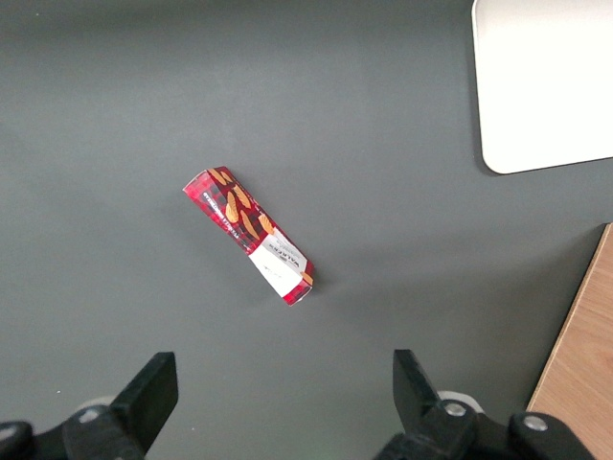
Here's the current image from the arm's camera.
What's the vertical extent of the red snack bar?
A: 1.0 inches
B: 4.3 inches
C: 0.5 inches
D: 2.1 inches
B

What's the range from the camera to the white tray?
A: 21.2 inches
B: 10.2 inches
A

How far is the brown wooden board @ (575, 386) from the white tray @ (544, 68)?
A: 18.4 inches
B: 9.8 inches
A

